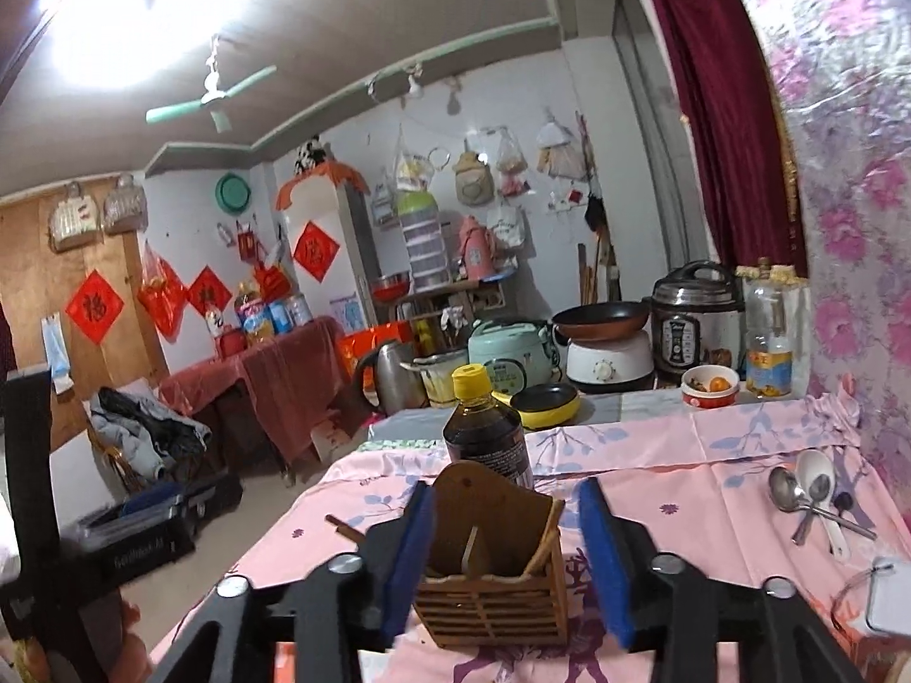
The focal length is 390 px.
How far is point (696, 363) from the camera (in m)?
0.837
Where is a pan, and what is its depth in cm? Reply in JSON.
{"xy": [568, 321], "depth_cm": 98.4}
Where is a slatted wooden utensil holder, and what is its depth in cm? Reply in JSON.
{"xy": [494, 587], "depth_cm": 30.3}
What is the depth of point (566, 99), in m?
1.920
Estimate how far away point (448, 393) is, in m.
1.054
